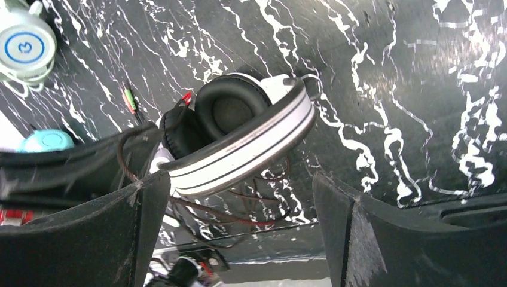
Query: If the hand keeps moving straight where it points, how far until the fingertips are level with the black-and-white headset at pixel (x=265, y=115)?
[A] 14 cm [B] 5 cm [C] 9 cm
Result: [B] 5 cm
Query: How far forward along the approach axis does the earcup at pixel (x=233, y=100) sit relative to the gripper's fingertips?
[A] 8 cm [B] 16 cm [C] 31 cm
Result: [B] 16 cm
Query: Is the black-and-white headset at pixel (x=265, y=115) rightward of where the gripper currently is?
[A] No [B] Yes
Result: [B] Yes
